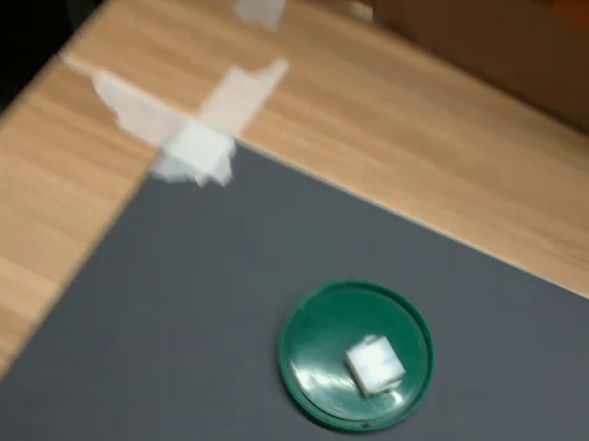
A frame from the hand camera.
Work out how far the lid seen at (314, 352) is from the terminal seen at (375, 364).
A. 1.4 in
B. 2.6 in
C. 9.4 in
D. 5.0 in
A. 1.4 in

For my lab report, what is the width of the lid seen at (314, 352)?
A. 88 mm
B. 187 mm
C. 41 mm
A. 88 mm

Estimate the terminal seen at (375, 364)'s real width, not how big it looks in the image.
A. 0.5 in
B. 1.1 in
B. 1.1 in

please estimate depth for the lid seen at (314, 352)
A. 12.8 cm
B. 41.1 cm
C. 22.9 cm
B. 41.1 cm

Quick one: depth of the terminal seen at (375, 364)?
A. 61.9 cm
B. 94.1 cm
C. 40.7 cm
C. 40.7 cm

